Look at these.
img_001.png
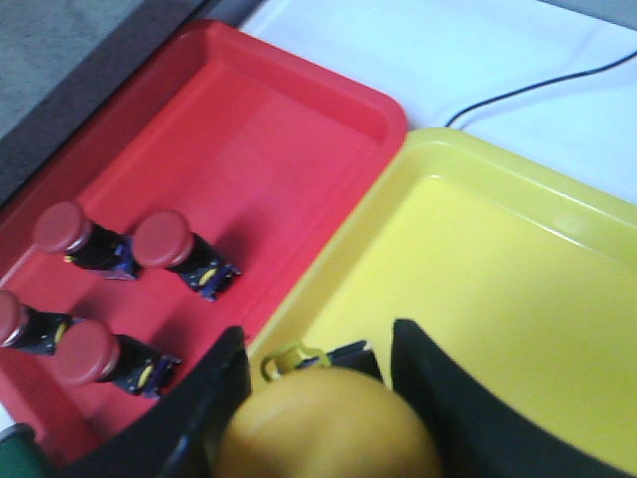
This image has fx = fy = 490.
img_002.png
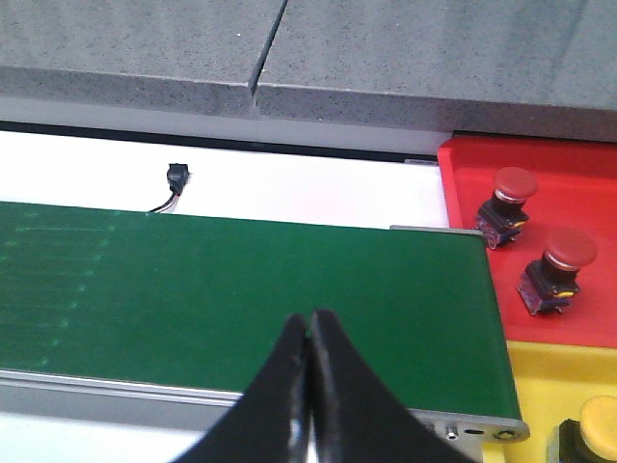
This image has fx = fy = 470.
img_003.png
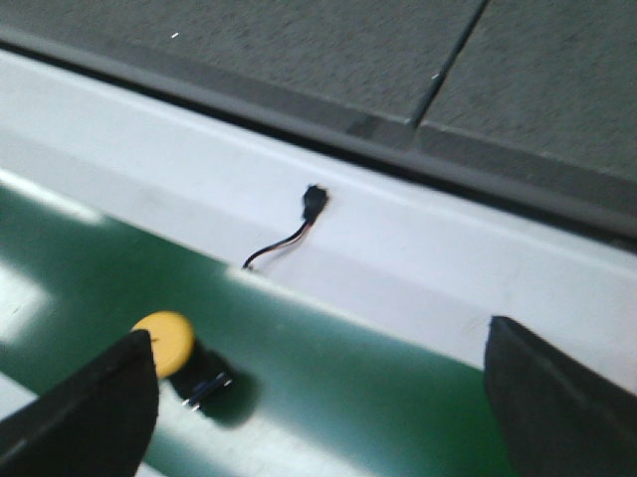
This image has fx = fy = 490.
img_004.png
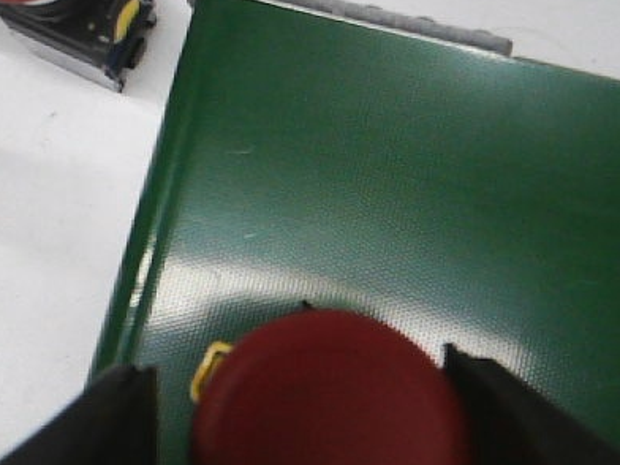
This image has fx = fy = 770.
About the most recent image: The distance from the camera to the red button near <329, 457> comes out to 10 centimetres.
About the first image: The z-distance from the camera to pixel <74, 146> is 41 centimetres.
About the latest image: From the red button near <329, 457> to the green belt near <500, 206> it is 10 centimetres.
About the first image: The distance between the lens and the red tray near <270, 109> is 42 centimetres.
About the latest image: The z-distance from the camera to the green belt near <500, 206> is 19 centimetres.
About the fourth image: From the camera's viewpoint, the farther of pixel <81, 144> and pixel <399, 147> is pixel <81, 144>.
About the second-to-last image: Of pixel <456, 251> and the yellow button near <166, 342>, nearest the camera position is the yellow button near <166, 342>.
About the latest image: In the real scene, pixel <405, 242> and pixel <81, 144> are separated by 13 centimetres, point to point.
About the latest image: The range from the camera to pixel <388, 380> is 11 centimetres.
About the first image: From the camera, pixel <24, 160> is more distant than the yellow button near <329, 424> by 30 centimetres.
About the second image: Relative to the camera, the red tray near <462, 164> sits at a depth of 55 centimetres.
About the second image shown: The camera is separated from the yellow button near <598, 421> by 28 centimetres.
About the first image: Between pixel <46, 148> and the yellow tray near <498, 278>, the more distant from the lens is pixel <46, 148>.
